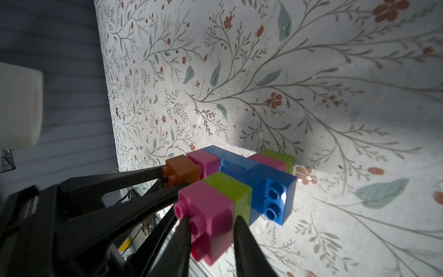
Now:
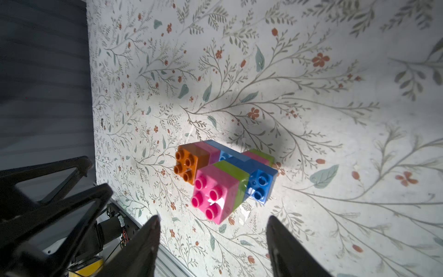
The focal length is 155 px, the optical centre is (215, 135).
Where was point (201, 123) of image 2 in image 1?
[209, 113]
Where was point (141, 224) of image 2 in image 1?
[159, 216]
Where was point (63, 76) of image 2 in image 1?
[78, 66]
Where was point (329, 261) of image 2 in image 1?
out of view
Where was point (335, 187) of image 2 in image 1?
[399, 210]
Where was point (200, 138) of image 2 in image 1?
[209, 131]
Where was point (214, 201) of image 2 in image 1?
moved
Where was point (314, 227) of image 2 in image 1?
[358, 257]
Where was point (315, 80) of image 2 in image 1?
[378, 46]
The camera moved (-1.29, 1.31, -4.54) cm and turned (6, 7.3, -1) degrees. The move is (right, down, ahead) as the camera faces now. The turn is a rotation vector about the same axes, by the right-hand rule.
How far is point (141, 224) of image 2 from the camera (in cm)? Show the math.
Match in image 1: (159, 216)
Lens distortion: small, but non-square pixels can throw off triangulation
Estimated depth ≈ 44.9 cm
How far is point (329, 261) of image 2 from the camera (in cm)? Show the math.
Match in image 1: out of view, so can't triangulate
Estimated depth ≈ 17.6 cm
